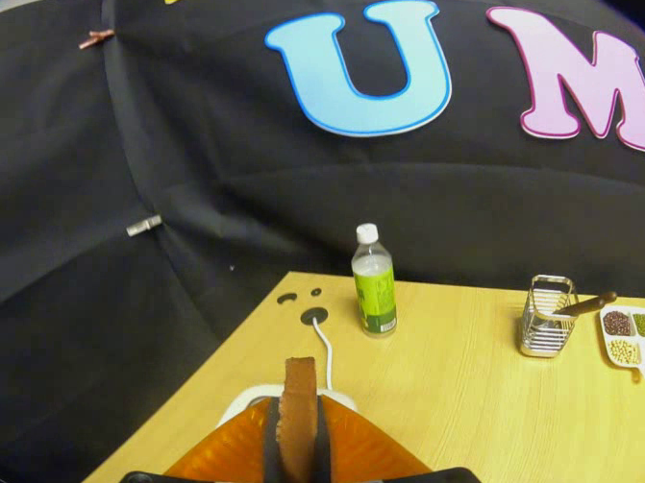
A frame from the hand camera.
Input: How far is the surface at (x=531, y=167) from the surface at (x=495, y=224) in inches? Answer in JSON.
Output: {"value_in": 5.7}
Input: camera-to-surface at (x=86, y=194) minus camera-to-surface at (x=531, y=167) in inches? Answer in JSON.
Output: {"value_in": 7.9}
Input: Given 10 inches, is the surface at (x=331, y=300) nearer the camera than that? Answer in JSON.
Output: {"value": false}
